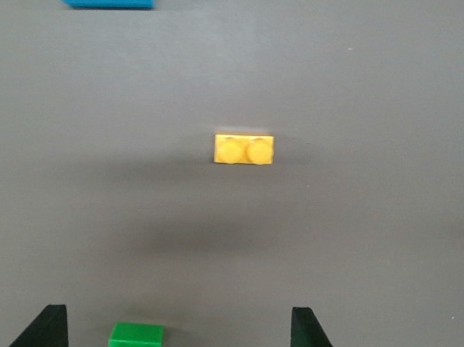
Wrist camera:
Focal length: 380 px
Please tell me the depth of the small green two-stud brick near (135, 343) as seen from the camera.
A: 18.1 inches B: 11.4 inches
A
how long is the thing, the yellow block near (242, 148)
A: 2.4 inches B: 1.3 inches
A
Estimate how far from the lens the yellow block near (242, 148) is.
A: 16.3 inches B: 8.9 inches
A
How far from the small green two-stud brick near (135, 343) is the yellow block near (242, 148)?
A: 5.1 inches B: 10.6 inches
B
Check whether the yellow block near (242, 148) measures more than 3 inches from side to side.
A: Yes B: No
B
